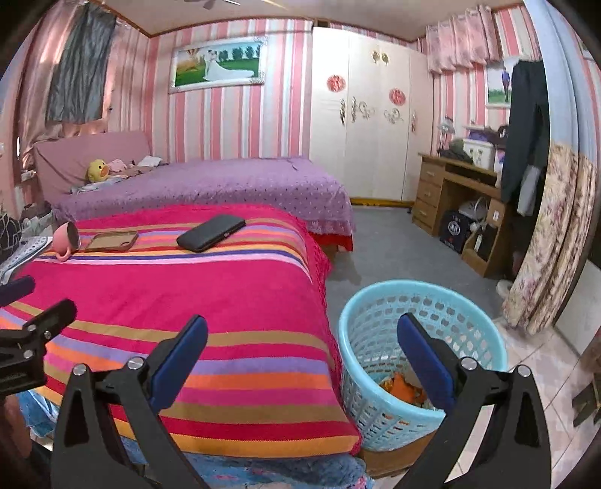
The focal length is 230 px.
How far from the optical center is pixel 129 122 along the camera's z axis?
6.828 ft

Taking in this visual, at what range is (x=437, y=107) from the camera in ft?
7.141

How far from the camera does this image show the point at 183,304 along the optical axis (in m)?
0.278

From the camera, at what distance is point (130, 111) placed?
6.632ft

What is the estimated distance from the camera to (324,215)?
3.907 ft

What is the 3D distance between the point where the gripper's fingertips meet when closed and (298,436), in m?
0.124

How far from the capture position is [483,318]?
0.265 m

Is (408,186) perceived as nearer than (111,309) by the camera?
No

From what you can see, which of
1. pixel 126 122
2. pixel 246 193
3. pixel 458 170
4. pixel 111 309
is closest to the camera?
pixel 111 309

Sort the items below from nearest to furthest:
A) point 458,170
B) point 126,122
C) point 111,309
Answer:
point 111,309 < point 458,170 < point 126,122

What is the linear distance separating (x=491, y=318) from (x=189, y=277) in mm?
1387

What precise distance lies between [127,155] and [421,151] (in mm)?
3617

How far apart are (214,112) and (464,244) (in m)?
3.188

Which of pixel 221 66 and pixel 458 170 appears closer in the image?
pixel 458 170

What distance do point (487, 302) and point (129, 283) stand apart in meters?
1.599

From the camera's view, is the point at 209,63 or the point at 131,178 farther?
the point at 209,63

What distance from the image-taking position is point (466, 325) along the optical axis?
0.967ft

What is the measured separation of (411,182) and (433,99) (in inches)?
48.02

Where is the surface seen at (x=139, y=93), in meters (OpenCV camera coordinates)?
(-2.259, -2.144, 2.097)

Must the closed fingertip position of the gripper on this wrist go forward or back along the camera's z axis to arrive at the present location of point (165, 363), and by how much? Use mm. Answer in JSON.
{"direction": "back", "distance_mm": 61}

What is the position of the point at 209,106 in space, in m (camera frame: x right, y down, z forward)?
(-1.216, -1.861, 2.476)

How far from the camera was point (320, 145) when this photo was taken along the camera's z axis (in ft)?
7.659

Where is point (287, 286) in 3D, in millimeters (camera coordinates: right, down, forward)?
(-20, 57, 333)

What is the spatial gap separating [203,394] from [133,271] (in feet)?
0.918

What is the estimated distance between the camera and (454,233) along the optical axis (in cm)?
166.7

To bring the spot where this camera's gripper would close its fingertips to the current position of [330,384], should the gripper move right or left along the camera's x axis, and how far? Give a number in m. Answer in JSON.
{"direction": "right", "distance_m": 0.030}

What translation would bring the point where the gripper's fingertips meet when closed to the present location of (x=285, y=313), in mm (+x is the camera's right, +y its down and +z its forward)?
(-20, 46, 152)
